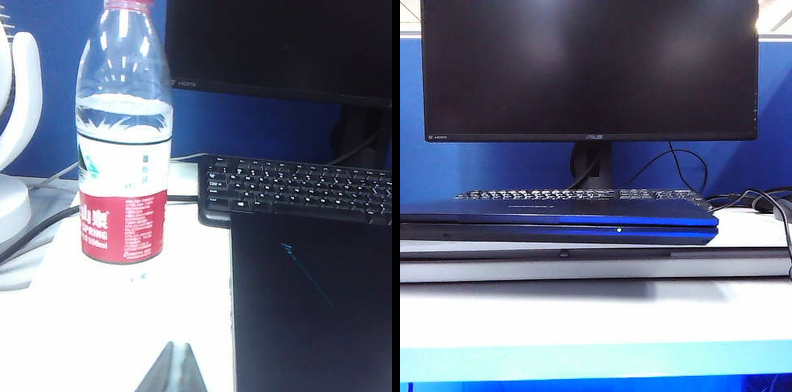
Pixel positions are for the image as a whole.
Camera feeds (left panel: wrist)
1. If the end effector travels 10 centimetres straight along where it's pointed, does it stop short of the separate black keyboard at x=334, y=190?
Yes.
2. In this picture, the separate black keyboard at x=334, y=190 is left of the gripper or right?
The separate black keyboard at x=334, y=190? right.
